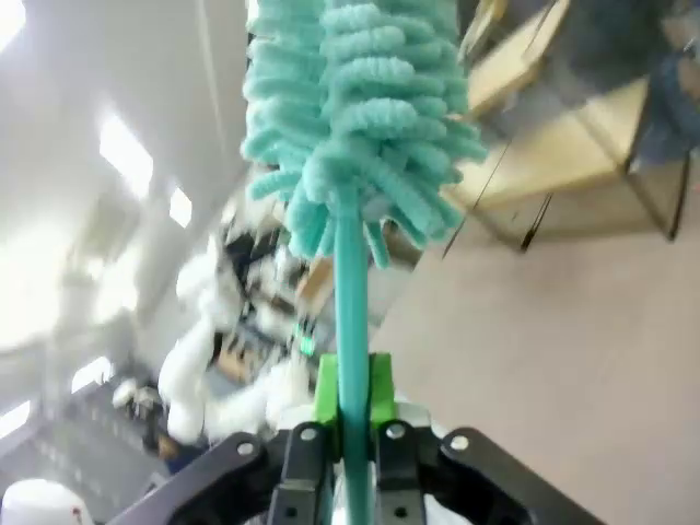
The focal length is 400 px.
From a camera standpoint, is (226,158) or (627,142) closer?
(627,142)

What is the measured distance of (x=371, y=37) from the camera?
107 millimetres

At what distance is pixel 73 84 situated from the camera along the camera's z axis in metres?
1.548

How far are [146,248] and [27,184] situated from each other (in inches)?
101.78

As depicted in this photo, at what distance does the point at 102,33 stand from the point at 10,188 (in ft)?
3.073

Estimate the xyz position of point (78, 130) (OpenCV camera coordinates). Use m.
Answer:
(-1.588, -0.816, 1.833)

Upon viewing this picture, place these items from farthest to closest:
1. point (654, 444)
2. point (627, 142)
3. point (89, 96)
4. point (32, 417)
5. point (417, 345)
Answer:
point (32, 417) → point (89, 96) → point (417, 345) → point (627, 142) → point (654, 444)

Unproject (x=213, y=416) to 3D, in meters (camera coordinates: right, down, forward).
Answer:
(-0.406, 0.435, 1.081)

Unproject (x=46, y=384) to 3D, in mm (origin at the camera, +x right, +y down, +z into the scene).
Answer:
(-3063, 1151, 3050)

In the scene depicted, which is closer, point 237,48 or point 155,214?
point 237,48

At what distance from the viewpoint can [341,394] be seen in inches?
4.93

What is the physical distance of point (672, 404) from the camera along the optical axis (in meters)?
0.338

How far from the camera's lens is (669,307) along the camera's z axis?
0.410 metres

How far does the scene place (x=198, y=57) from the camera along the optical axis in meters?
2.618

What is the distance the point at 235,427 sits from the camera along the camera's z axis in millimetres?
1070

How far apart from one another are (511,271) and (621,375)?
0.426 meters

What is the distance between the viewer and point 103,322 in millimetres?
3939

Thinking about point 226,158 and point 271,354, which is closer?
point 271,354

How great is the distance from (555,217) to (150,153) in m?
3.164

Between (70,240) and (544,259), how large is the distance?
299.3 centimetres

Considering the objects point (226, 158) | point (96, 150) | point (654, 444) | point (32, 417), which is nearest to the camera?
point (654, 444)

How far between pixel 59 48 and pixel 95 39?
25.0 cm

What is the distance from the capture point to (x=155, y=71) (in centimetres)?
222.4
